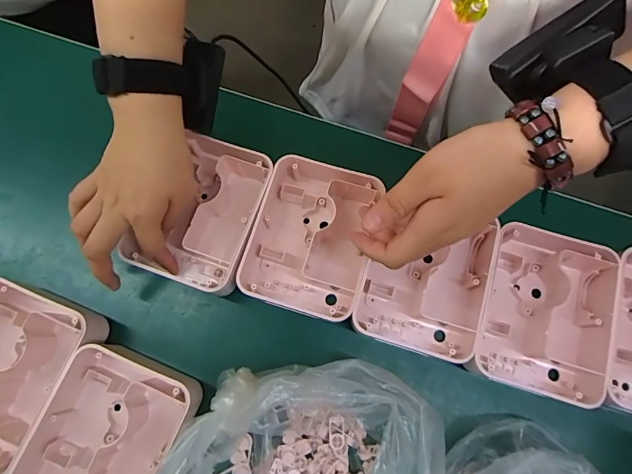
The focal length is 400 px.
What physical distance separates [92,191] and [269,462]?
0.254 m

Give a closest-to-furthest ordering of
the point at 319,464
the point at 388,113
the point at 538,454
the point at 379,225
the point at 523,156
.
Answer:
1. the point at 523,156
2. the point at 379,225
3. the point at 538,454
4. the point at 319,464
5. the point at 388,113

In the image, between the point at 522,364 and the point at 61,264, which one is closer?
the point at 522,364

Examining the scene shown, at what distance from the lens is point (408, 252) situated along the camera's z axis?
257 mm

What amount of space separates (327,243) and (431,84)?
0.161m

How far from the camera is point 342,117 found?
448 millimetres

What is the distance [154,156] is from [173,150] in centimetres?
1.4

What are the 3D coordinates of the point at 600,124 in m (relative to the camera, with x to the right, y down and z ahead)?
(0.146, -0.058, 0.206)

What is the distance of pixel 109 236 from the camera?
0.305 metres

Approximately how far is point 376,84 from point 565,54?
187 mm

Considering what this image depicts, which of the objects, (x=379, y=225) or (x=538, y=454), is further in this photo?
(x=538, y=454)

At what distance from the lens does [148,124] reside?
29.0 cm

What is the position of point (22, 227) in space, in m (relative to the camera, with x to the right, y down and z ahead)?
(-0.277, -0.009, 0.379)

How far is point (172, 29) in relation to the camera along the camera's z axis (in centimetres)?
28.9

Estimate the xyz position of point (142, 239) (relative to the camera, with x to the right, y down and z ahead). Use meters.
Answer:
(-0.135, 0.002, 0.313)

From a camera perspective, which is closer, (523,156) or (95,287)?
(523,156)

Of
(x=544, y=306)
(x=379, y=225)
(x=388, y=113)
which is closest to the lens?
(x=379, y=225)

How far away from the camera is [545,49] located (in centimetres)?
23.4

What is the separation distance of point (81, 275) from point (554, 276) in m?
0.421

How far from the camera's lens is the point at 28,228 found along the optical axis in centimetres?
37.9

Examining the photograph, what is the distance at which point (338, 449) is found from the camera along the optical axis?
31.4 centimetres

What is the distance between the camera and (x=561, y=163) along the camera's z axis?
0.212 m

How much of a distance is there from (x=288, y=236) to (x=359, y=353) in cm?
12.1
